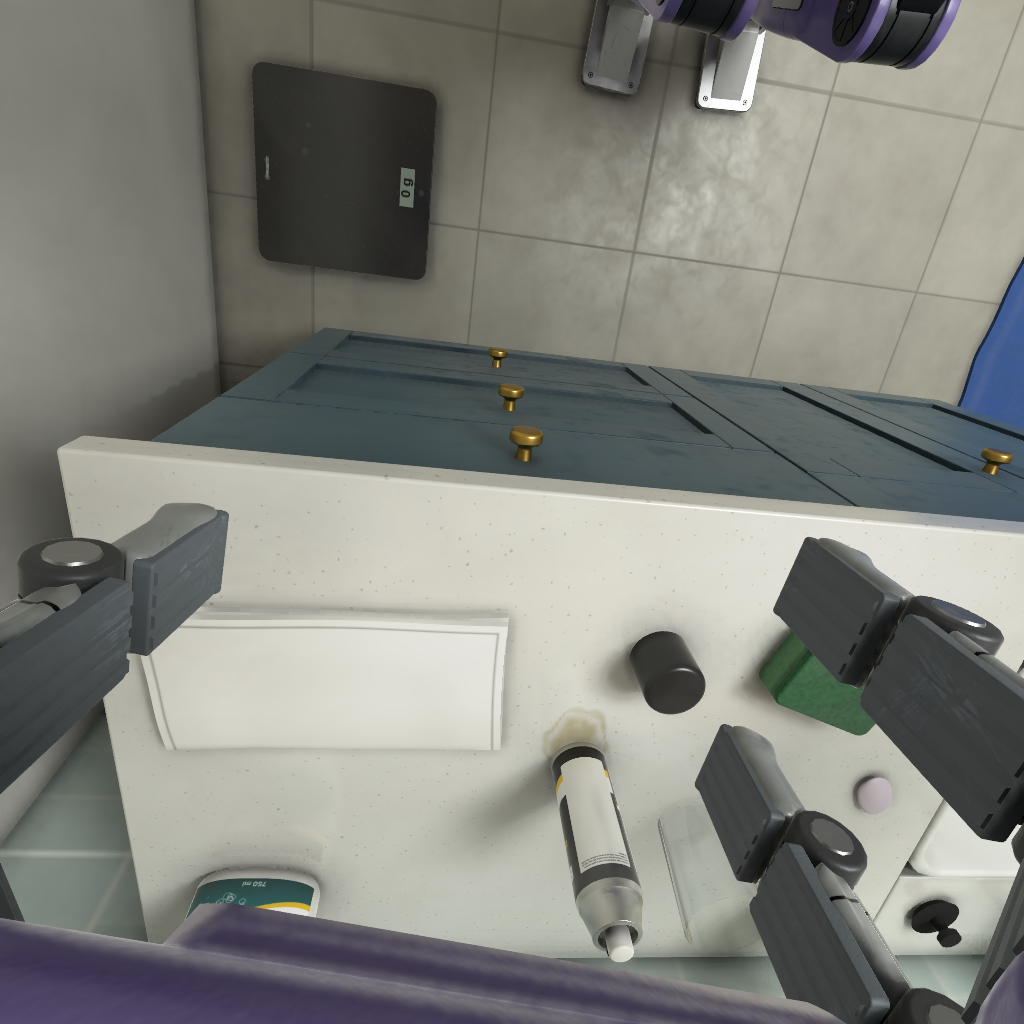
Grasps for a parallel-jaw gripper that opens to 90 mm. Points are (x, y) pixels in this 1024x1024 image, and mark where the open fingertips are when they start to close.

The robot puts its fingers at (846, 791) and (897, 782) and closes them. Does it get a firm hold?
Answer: Yes

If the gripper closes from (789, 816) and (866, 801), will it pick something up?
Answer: No

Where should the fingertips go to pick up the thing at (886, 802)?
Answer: [[842, 804], [902, 778]]

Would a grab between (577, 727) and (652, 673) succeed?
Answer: No

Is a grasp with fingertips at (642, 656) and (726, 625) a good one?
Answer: No

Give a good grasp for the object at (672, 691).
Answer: [[622, 680], [703, 645]]

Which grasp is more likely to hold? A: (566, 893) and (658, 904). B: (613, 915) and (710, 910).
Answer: A

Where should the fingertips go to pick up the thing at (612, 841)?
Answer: [[562, 912], [657, 892]]

